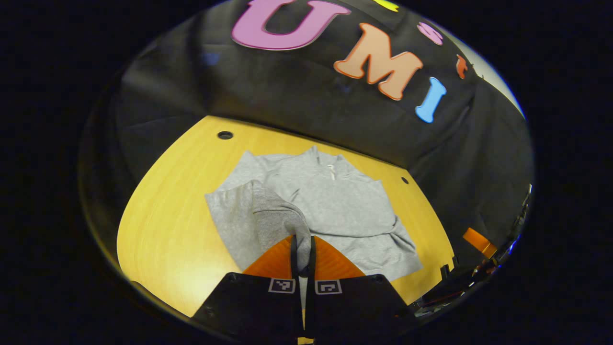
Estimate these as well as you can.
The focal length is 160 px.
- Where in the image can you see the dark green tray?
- This photo doesn't show any dark green tray.
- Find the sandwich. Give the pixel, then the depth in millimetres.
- The camera can't see the sandwich from here.
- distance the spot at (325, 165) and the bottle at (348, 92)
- This photo doesn't show any bottle.
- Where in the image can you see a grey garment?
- (345, 201)
